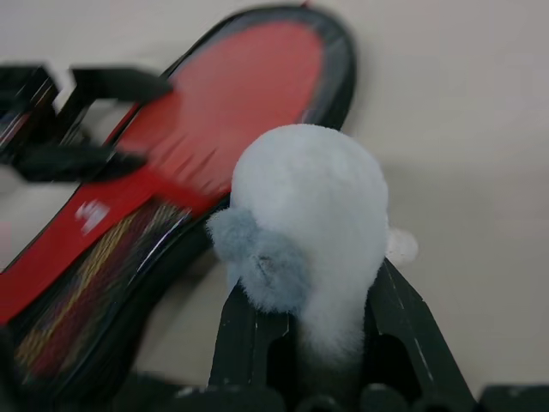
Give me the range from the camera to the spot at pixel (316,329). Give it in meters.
0.063
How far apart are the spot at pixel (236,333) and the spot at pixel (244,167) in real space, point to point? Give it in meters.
0.037
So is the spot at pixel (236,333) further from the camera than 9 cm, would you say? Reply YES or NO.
NO.
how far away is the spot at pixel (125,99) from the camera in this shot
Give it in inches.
9.4
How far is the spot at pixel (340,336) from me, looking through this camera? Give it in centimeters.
6.4
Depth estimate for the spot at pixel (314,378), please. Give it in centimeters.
6.4
